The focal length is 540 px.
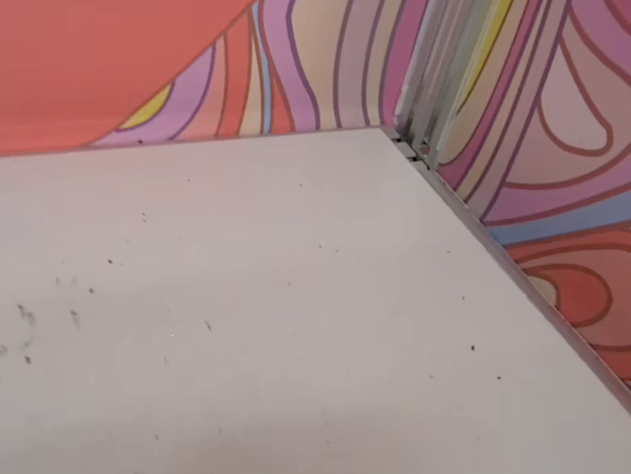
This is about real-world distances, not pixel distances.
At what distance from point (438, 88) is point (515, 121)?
0.075m

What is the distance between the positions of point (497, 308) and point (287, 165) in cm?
18.1

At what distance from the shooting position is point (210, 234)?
35.1 centimetres

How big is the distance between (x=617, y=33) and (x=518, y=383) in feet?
0.712

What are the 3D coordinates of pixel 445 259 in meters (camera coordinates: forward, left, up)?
(0.378, -0.082, -0.016)

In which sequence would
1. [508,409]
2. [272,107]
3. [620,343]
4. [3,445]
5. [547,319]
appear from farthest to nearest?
[272,107]
[620,343]
[547,319]
[508,409]
[3,445]

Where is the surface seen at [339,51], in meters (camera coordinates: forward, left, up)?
(0.484, -0.015, 0.147)

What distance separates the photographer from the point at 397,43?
19.81 inches

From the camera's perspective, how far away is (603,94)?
1.295 ft

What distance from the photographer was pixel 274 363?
28.3cm

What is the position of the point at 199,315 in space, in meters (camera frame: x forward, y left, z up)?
(0.297, 0.068, -0.042)

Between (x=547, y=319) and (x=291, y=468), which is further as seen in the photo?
(x=547, y=319)

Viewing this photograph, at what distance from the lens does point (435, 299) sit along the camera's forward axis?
346 mm

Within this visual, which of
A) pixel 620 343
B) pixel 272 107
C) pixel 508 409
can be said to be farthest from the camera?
pixel 272 107

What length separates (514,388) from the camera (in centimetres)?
30.6

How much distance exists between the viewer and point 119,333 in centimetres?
27.6

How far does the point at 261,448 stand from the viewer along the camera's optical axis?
0.802ft

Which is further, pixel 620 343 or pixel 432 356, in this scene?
pixel 620 343

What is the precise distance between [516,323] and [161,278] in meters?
0.215

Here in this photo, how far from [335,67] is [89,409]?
35.4 centimetres

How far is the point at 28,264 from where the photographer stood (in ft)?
0.977

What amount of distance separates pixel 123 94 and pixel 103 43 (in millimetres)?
40

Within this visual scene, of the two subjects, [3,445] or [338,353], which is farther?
[338,353]
